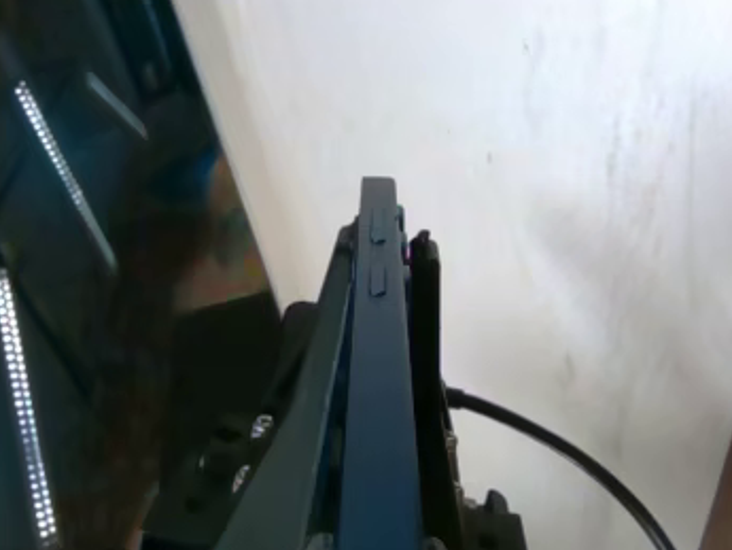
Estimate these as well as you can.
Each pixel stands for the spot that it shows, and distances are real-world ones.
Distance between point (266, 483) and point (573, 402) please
~505 mm

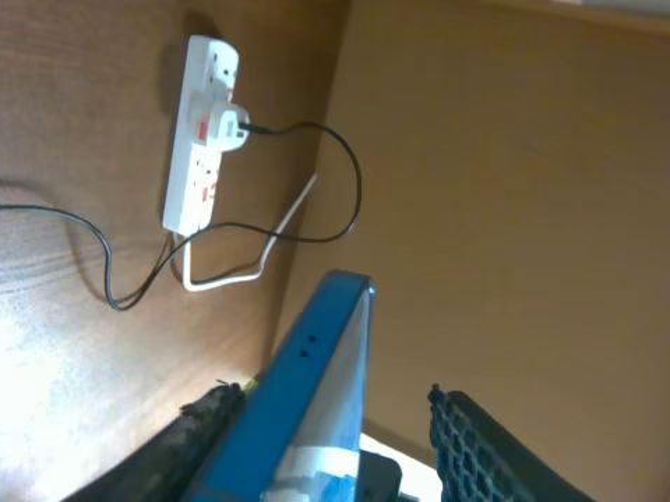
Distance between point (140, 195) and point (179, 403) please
~358 mm

